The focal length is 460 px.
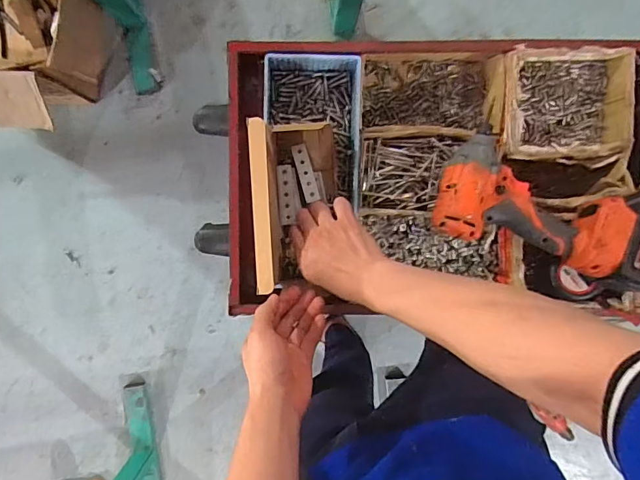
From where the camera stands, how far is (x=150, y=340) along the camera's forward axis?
1.260 m

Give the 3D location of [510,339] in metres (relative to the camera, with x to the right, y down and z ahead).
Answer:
(0.143, 0.075, 0.355)

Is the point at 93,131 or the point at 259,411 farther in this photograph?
the point at 93,131

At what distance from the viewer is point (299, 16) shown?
1.253 meters

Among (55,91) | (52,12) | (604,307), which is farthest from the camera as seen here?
(55,91)

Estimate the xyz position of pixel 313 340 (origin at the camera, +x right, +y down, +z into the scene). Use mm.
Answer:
(-8, 116, 526)

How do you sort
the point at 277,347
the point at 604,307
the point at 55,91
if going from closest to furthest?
the point at 277,347 → the point at 604,307 → the point at 55,91

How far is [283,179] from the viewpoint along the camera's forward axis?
0.594 m

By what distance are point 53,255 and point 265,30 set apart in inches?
34.32

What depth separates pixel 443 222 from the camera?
21.57 inches

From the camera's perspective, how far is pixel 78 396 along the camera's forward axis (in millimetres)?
1261

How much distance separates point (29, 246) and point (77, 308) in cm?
22.6

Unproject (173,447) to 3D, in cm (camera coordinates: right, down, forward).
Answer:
(-42.8, 60.6, 130.4)

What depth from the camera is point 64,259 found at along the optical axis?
1262 millimetres

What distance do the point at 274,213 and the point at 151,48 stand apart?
34.63 inches

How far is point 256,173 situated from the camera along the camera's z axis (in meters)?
0.503

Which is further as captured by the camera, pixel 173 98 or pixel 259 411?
pixel 173 98

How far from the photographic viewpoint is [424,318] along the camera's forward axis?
431mm

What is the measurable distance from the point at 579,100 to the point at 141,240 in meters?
1.079

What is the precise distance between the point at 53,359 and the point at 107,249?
1.147 ft

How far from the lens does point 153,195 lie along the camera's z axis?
1.260 meters

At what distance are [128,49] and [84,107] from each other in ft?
0.672
